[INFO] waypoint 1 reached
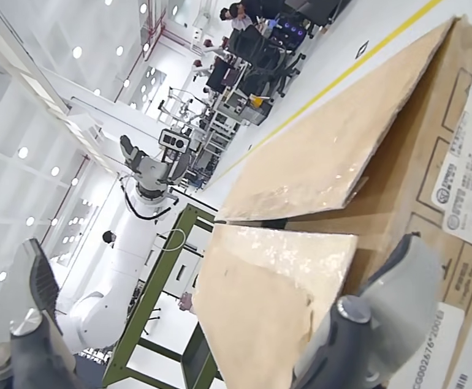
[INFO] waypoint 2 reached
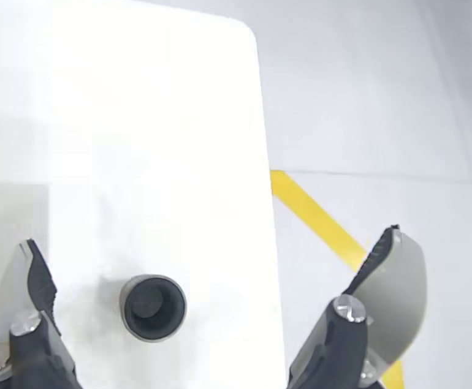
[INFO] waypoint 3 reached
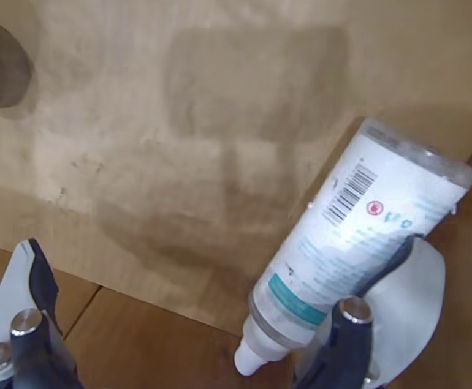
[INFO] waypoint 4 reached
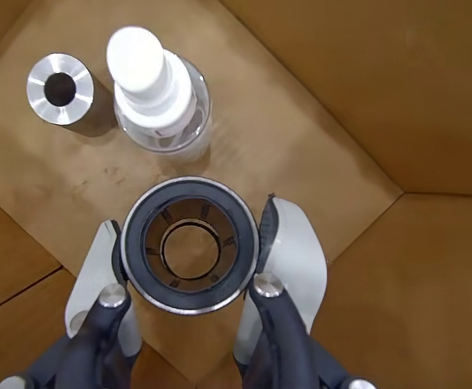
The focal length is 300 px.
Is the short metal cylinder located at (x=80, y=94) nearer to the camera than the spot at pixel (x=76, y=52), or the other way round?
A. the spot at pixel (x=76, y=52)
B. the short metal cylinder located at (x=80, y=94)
B. the short metal cylinder located at (x=80, y=94)
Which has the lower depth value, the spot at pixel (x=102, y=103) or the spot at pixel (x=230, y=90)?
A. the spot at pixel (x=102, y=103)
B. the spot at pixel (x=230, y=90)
A. the spot at pixel (x=102, y=103)
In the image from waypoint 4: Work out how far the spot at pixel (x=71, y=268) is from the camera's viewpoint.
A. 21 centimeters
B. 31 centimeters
A. 21 centimeters
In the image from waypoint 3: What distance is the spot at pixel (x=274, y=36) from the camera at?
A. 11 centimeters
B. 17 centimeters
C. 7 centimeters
A. 11 centimeters
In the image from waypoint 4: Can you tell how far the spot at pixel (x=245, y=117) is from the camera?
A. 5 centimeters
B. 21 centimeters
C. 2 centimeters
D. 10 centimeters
B. 21 centimeters
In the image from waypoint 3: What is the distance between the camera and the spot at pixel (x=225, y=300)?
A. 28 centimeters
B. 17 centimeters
B. 17 centimeters
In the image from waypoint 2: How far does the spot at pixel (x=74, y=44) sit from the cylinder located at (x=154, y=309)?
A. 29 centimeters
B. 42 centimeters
A. 29 centimeters
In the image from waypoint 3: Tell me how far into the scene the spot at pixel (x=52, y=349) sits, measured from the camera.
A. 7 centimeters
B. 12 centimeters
A. 7 centimeters
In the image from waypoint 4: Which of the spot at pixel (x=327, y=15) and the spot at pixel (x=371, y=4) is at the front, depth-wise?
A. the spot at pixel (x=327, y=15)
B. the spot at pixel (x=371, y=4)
B. the spot at pixel (x=371, y=4)
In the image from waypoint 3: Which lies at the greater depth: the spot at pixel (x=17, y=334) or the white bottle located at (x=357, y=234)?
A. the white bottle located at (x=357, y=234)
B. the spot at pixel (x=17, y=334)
A. the white bottle located at (x=357, y=234)
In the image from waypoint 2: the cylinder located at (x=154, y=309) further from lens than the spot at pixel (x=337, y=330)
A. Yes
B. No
A. Yes
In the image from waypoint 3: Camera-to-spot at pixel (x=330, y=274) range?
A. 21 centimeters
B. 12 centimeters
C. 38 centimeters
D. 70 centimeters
B. 12 centimeters
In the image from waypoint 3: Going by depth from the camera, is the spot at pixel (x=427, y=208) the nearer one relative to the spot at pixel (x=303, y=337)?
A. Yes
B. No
A. Yes
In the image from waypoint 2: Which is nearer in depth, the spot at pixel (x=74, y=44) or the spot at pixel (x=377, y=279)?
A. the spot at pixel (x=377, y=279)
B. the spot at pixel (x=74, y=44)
A. the spot at pixel (x=377, y=279)
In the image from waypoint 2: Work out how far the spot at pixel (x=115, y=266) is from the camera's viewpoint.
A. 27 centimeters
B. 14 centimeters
A. 27 centimeters
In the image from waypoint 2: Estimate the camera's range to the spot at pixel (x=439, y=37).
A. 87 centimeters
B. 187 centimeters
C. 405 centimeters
B. 187 centimeters
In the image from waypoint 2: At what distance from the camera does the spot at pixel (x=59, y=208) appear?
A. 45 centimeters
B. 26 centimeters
B. 26 centimeters
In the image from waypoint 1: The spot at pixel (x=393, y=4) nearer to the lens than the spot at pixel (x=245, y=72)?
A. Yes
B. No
A. Yes
